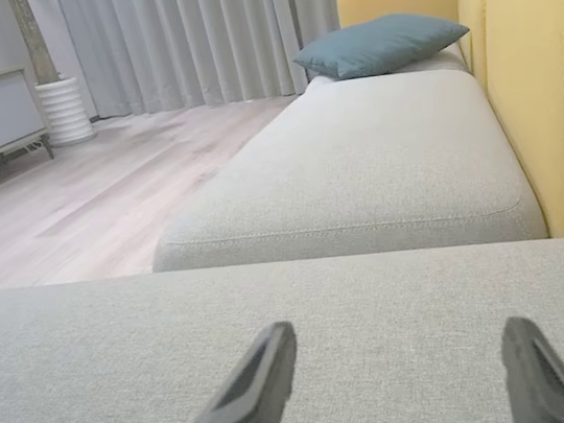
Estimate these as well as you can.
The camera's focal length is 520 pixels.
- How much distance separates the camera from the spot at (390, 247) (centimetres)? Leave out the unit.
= 66.8
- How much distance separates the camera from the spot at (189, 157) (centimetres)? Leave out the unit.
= 276.1
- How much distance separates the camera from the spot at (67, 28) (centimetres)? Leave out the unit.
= 426.4
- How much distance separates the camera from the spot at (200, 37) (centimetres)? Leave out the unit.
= 403.2
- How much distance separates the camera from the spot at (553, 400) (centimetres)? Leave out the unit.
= 7.5
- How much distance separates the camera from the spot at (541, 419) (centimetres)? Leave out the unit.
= 7.3
